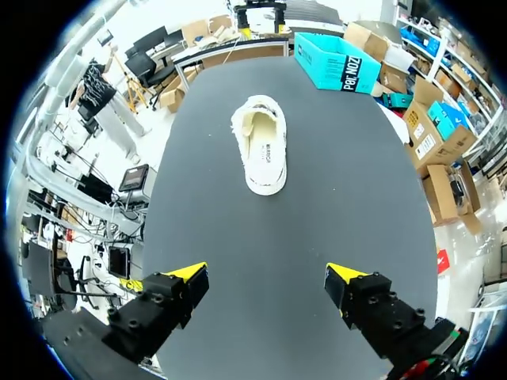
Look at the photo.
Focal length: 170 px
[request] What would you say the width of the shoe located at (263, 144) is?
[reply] 8.5cm.
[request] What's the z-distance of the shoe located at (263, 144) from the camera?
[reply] 33.6cm.
